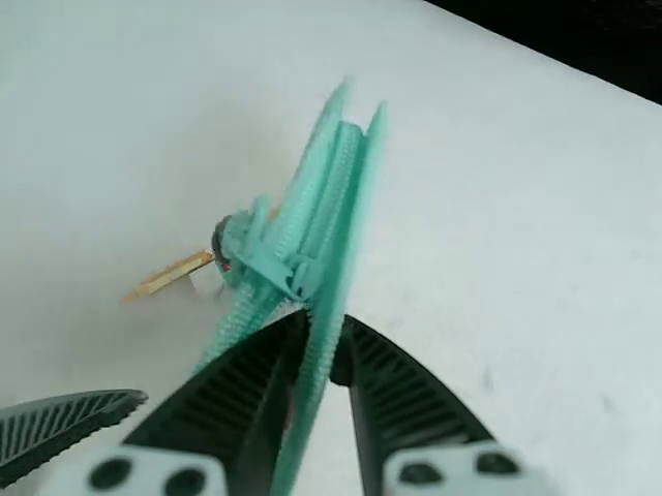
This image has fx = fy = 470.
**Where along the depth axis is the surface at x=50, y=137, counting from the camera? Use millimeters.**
I'd estimate 396 millimeters.

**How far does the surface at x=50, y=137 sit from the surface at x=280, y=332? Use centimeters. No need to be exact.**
Around 37 centimeters, point to point.

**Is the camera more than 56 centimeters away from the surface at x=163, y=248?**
No

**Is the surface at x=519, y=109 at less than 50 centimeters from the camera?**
Yes

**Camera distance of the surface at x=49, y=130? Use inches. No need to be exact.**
It's 16 inches away.

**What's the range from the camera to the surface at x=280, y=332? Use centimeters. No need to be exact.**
Roughly 12 centimeters from the viewpoint.

